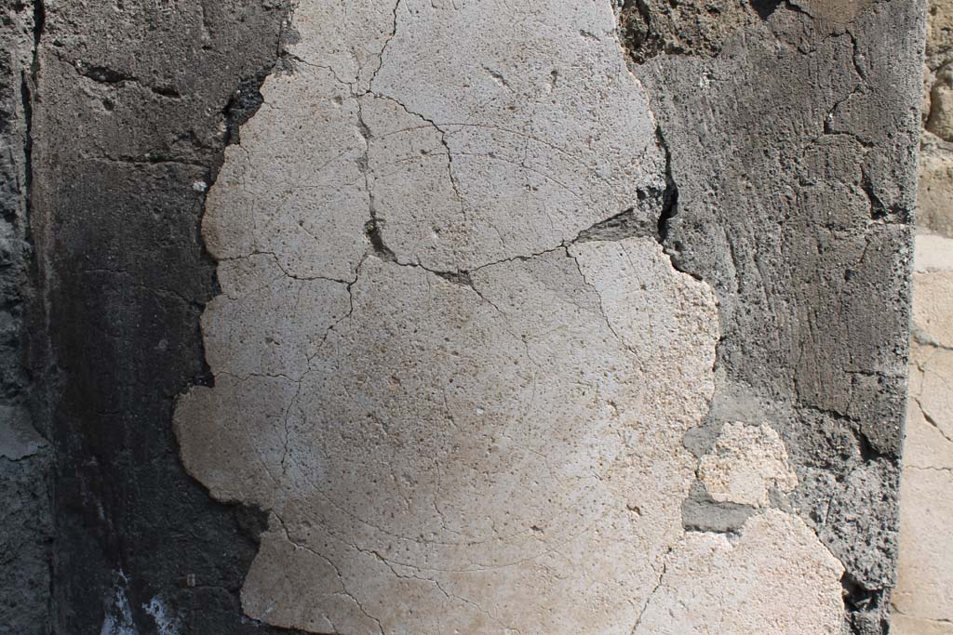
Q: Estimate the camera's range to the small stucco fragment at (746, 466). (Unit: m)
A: 0.588m
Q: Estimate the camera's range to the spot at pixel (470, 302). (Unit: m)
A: 0.580m
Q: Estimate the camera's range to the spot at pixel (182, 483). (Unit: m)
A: 0.583m
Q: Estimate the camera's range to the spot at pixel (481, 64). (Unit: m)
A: 0.583m
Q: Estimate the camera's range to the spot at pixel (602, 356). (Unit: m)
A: 0.582m
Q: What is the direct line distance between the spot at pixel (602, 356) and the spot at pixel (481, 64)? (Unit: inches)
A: 9.0in
